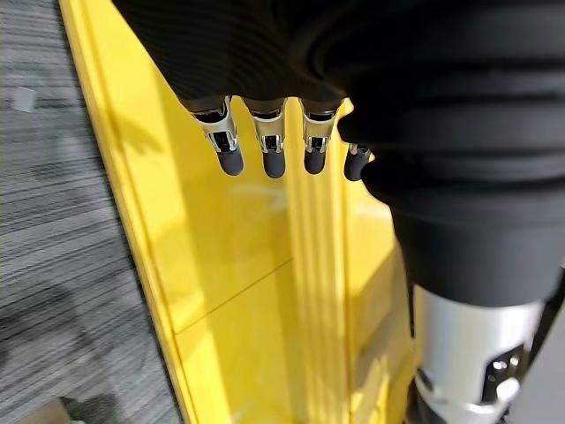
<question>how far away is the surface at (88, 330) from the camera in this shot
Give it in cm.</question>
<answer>50.1cm</answer>
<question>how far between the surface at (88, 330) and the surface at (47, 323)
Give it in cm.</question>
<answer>6.5cm</answer>
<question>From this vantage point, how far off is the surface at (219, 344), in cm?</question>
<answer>52.4cm</answer>
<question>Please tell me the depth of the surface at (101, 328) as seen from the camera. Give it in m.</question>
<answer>0.516m</answer>
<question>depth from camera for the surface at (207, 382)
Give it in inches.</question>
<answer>20.4in</answer>
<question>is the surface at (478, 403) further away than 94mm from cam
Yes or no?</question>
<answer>no</answer>
